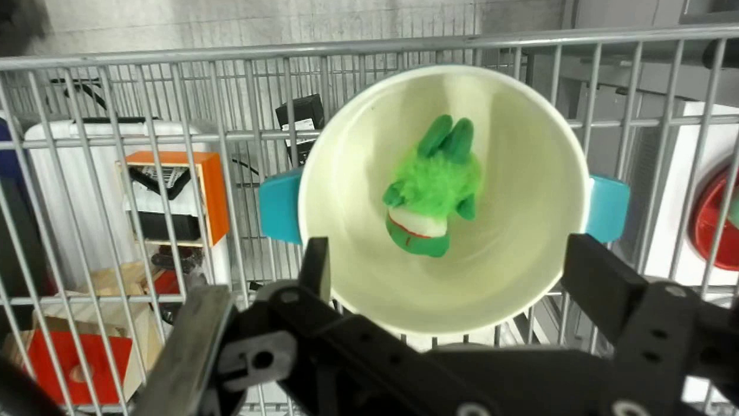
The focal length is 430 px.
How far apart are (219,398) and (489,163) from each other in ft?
0.602

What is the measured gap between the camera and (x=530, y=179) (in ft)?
0.715

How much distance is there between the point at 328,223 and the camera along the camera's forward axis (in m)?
0.221

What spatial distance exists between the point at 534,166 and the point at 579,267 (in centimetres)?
7.4

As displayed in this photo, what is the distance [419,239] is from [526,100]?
84 millimetres

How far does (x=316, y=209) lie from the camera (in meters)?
0.209

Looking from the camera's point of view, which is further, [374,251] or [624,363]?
[374,251]

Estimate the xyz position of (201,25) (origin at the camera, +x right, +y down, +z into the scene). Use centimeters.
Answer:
(-36.6, -39.8, 94.5)

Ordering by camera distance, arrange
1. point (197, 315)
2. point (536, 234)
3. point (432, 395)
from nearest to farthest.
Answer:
point (432, 395) → point (197, 315) → point (536, 234)

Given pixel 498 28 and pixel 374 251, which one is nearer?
pixel 374 251

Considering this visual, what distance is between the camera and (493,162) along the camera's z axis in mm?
228

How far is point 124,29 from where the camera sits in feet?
3.135

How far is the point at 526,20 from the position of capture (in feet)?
2.988

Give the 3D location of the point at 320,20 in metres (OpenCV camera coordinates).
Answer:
(-0.105, -0.403, 0.933)

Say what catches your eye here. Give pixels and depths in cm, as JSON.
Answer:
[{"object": "pot", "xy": [466, 306], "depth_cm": 21.9}, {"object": "toy", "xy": [436, 188], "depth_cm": 21.4}]

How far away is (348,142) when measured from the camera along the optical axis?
0.756 feet

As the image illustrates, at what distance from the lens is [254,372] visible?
11.1 cm

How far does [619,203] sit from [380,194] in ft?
0.386
